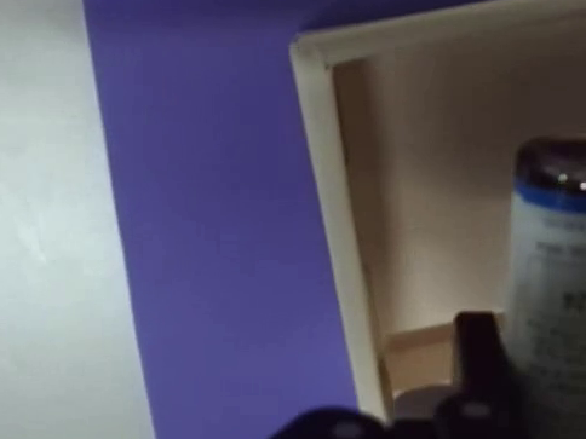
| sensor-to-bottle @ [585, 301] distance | 13 cm |
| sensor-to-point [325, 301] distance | 24 cm |
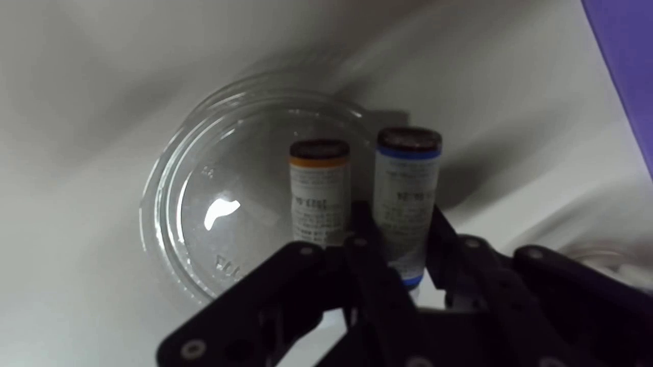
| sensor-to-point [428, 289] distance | 19 cm |
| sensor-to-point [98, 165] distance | 16 cm |
